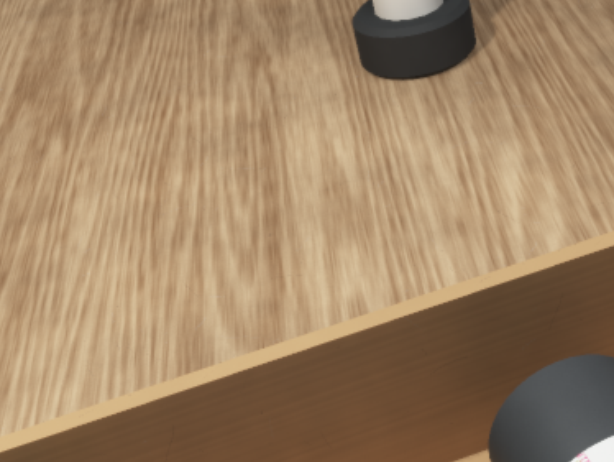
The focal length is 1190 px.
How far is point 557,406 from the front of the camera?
37.7 cm

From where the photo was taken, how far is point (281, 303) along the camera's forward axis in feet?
1.857

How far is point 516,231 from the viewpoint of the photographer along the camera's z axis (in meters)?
0.572

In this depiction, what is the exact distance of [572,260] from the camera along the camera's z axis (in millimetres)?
417

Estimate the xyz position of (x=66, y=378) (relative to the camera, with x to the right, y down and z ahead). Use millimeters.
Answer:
(-110, 67, 555)

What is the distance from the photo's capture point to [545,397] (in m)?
0.382

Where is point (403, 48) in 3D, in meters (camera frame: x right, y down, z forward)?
(0.058, -0.110, 0.718)

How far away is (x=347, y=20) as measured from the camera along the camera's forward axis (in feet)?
2.732

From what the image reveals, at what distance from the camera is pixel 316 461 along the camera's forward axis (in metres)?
0.434

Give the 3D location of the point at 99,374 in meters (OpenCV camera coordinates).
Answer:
(-0.094, 0.065, 0.552)

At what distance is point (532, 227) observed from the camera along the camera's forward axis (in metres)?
0.571

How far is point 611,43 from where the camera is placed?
28.12 inches
